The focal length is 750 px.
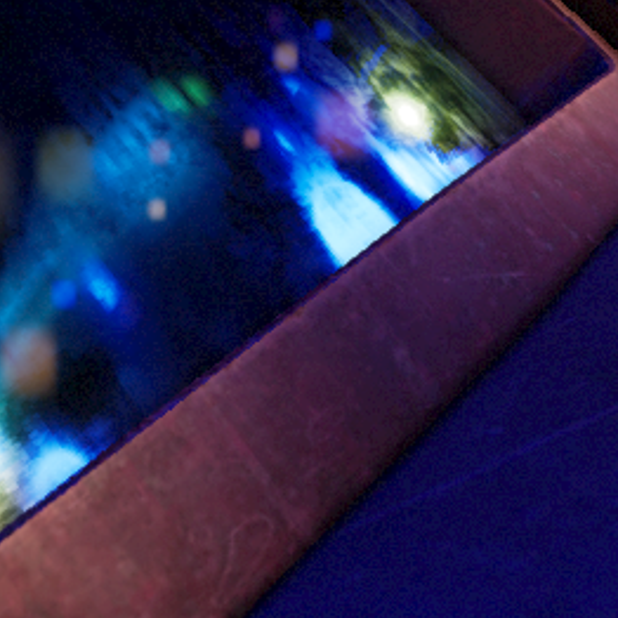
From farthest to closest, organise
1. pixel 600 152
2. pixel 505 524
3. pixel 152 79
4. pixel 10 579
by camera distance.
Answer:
pixel 600 152 → pixel 152 79 → pixel 10 579 → pixel 505 524

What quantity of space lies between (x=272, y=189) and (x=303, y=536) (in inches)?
22.8

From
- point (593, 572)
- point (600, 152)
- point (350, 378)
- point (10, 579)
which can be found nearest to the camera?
point (593, 572)

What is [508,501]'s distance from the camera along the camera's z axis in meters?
0.74

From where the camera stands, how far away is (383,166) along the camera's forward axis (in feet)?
4.58

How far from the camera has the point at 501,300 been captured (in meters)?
1.08

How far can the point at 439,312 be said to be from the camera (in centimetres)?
104

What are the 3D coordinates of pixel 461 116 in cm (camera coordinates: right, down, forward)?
(33, -43, 164)

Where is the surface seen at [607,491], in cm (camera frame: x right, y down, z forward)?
(23, 13, 68)

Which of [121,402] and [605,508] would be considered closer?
[605,508]

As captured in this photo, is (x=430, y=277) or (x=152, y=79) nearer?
(x=430, y=277)

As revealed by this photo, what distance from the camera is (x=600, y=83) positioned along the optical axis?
1564 millimetres

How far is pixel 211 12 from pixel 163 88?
0.23 metres

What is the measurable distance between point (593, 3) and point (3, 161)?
1.52m

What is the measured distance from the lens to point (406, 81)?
1.58 metres

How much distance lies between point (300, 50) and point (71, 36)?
1.53 feet

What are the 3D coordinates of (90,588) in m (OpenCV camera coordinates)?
(-0.21, 0.26, 0.78)

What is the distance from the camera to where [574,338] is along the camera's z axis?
37.9 inches

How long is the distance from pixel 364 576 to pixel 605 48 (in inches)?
59.3

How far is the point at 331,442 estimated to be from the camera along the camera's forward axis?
923 mm

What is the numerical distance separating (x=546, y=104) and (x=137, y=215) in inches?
45.6

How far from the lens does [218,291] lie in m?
1.14
